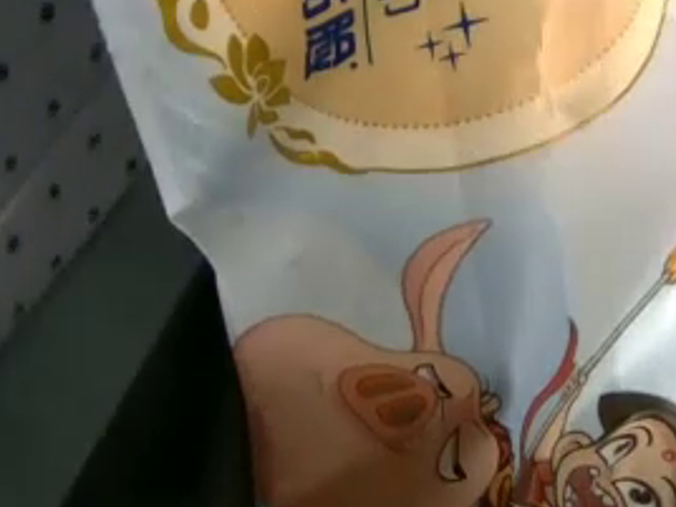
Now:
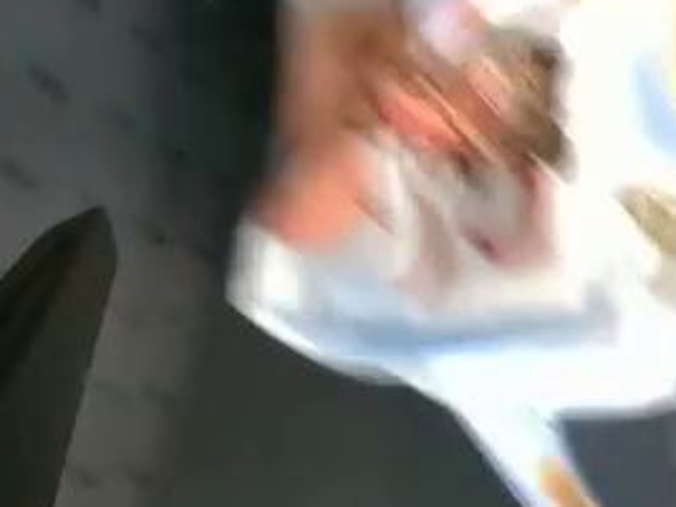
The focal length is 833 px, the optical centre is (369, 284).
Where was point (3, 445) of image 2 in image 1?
on the gripper
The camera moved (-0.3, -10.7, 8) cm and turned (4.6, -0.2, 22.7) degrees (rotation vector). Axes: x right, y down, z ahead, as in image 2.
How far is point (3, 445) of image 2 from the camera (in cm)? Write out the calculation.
Match in image 1: it moves with the camera, so can't triangulate
Depth ~ 8.7 cm
